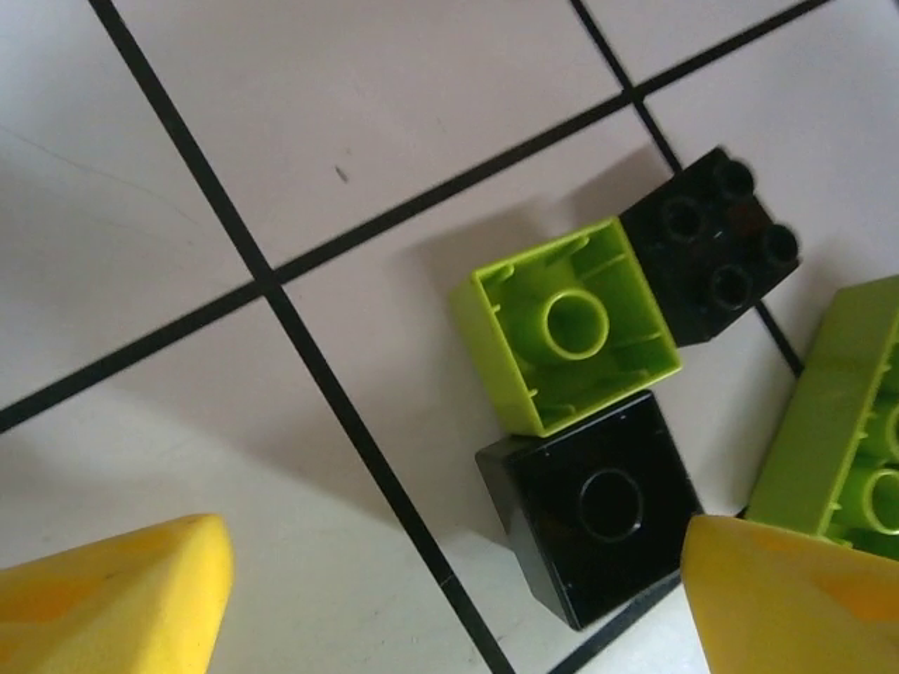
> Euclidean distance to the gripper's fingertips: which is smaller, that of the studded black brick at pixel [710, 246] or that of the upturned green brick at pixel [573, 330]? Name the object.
upturned green brick
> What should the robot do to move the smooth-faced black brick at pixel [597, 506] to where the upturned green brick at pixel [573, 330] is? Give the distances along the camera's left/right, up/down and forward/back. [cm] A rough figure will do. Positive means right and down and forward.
(0, -3, 1)
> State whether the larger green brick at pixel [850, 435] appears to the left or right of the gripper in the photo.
right
